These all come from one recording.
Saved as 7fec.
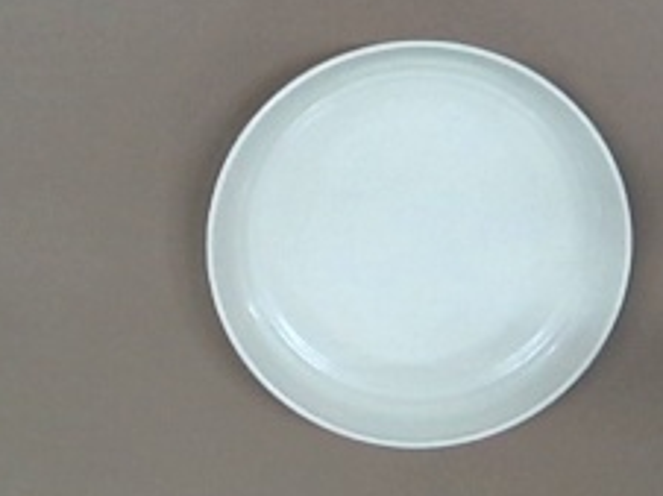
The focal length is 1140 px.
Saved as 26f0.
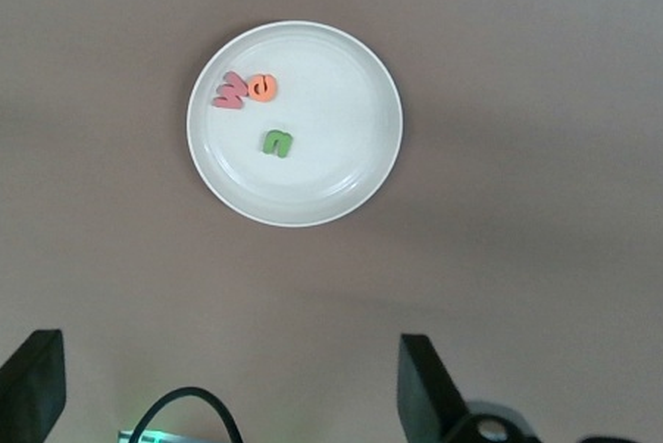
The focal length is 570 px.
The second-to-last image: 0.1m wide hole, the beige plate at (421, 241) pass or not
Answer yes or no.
No.
